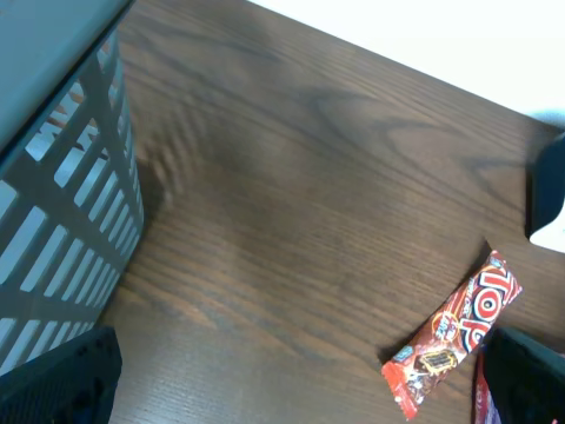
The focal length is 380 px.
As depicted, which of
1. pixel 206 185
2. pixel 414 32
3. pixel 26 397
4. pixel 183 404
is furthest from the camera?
pixel 414 32

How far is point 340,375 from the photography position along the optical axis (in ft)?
1.089

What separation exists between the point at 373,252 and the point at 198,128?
0.210m

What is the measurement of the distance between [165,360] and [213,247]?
100 mm

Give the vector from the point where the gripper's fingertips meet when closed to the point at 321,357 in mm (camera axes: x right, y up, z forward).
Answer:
(31, -94, 239)

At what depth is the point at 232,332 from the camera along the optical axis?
12.88 inches

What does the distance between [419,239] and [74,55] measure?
34.7cm

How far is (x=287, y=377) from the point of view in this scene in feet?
1.064

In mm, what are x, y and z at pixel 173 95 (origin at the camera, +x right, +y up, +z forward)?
(-108, 115, 385)

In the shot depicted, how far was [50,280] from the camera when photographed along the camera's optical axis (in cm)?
18.7

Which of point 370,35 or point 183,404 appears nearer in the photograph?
point 183,404

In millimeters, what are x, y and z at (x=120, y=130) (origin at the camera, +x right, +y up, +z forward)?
(-83, 42, 200)

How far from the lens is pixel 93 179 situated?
0.713 ft

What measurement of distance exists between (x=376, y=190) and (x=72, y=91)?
0.991 ft

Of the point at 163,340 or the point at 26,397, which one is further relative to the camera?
the point at 163,340

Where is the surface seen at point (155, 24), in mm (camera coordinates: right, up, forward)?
(-133, 197, 407)

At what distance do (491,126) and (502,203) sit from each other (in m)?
0.098

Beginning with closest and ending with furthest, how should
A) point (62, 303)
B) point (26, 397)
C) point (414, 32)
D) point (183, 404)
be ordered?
1. point (26, 397)
2. point (62, 303)
3. point (183, 404)
4. point (414, 32)

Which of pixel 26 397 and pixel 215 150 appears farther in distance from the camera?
pixel 215 150

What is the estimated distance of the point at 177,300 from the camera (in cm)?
32.7

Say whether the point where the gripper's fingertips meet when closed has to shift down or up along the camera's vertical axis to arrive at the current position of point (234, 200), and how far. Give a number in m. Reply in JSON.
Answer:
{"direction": "up", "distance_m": 0.044}

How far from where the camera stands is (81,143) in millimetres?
175

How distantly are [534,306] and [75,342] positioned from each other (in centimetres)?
43.9

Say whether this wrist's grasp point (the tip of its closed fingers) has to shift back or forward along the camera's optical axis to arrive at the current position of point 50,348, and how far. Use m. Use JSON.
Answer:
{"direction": "forward", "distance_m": 0.127}

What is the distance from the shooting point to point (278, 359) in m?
0.327

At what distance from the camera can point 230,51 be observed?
413mm

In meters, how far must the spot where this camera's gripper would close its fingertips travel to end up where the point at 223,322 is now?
0.247
